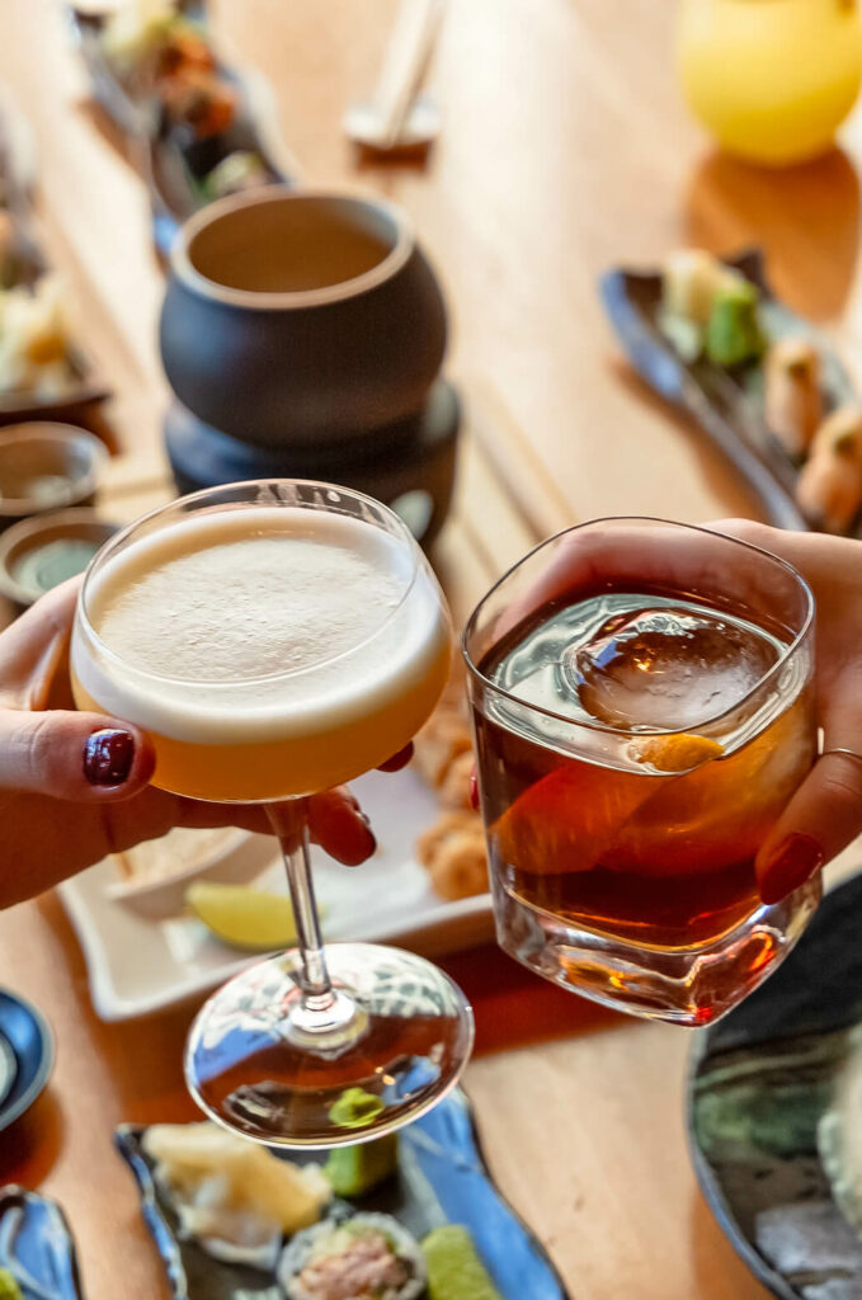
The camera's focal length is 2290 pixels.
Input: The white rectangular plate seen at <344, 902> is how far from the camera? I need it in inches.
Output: 30.9 inches.
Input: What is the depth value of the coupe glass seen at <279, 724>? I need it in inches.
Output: 23.0 inches.
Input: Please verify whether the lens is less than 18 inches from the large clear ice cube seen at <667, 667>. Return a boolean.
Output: False
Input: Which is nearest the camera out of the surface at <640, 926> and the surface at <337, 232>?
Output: The surface at <640, 926>.
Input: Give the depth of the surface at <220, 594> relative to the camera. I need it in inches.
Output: 24.3 inches.
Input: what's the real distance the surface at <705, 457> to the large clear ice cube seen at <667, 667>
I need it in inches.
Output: 16.8 inches.
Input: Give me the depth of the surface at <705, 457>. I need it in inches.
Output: 39.3 inches.
